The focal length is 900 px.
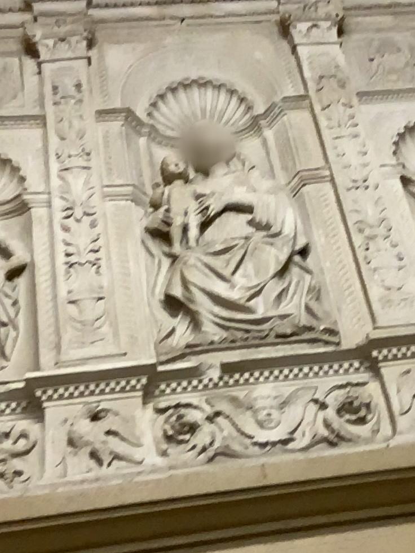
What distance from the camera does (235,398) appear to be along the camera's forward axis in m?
2.07

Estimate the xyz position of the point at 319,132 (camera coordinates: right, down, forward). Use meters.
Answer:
(0.33, -0.42, 2.63)

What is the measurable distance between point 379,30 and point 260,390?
1463 mm

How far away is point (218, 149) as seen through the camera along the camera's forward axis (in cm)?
263

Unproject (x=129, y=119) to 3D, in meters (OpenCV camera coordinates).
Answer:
(-0.23, -0.46, 2.69)

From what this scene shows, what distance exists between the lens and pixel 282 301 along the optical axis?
7.44 feet

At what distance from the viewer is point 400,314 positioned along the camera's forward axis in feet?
7.39

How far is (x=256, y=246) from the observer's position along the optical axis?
2.38 m

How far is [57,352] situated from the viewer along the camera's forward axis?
217 cm

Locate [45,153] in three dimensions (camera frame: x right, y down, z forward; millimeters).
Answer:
(-454, -344, 2564)

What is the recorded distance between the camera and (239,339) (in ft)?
7.15

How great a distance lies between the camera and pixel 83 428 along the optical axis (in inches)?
79.0

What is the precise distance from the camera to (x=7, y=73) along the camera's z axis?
279 cm
